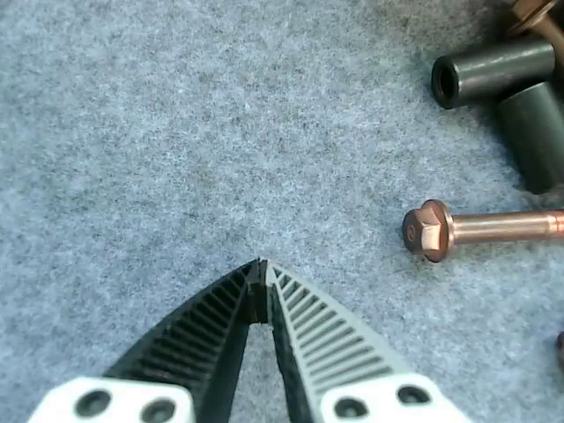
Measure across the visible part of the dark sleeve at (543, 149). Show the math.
Physical size: about 3.1 cm
Opposite edges: (518, 92), (559, 183)
Apparent size = sqrt((559 - 518)^2 + (183 - 92)^2) = 100 px
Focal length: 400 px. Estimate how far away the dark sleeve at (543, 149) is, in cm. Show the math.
Distance from the camera = focal length * physical size / apparent size = 400 * 3.1 / 100 = 12.4 cm
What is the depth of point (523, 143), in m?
0.128
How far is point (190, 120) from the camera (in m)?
0.137
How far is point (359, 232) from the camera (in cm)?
13.5
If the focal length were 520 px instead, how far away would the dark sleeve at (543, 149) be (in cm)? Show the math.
Distance from the camera = focal length * physical size / apparent size = 520 * 3.1 / 100 = 16.1 cm
